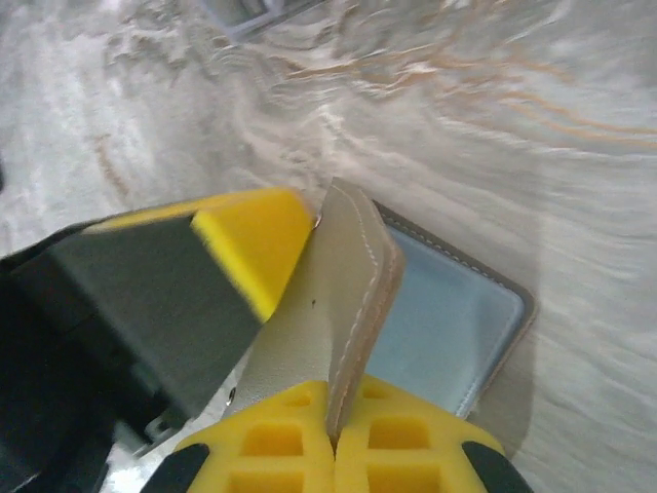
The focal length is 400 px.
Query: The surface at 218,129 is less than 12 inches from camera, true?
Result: yes
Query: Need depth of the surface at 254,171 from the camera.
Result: 7 inches
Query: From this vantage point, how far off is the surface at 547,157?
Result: 4 inches
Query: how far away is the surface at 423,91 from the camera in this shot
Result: 5 inches
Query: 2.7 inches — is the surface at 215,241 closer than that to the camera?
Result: no
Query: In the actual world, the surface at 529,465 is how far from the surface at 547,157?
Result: 3 inches
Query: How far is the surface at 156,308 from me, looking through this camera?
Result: 4 inches
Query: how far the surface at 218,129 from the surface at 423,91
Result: 4 inches
